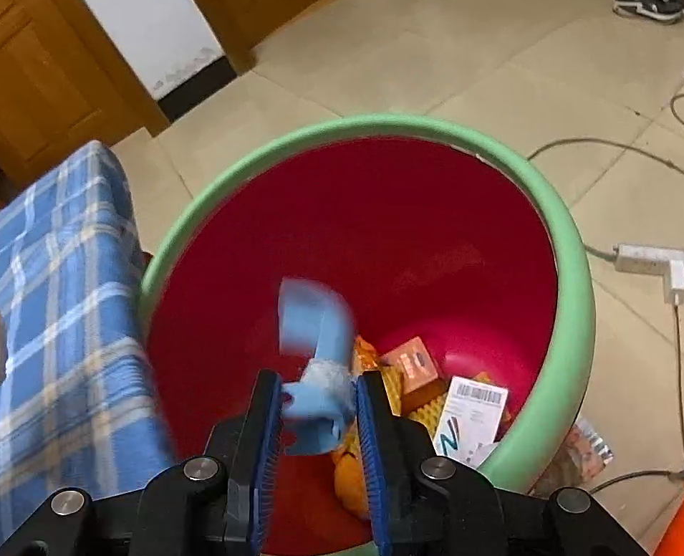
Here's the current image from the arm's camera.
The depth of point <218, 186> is 0.268 m.
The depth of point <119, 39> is 1.370 m.
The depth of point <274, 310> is 0.329 m.
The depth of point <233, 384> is 0.307 m.
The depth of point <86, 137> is 1.759 m.
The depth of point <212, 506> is 0.071 m.
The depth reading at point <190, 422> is 0.245 m.
